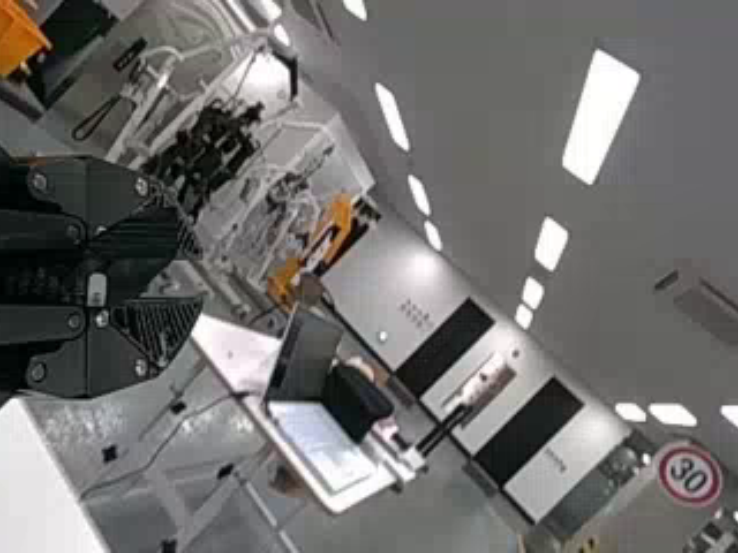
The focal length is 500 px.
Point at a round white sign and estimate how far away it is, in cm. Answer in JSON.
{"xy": [690, 478], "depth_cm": 396.1}
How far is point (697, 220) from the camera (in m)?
3.038
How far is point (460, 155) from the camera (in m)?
5.317
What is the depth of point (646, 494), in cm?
677.9
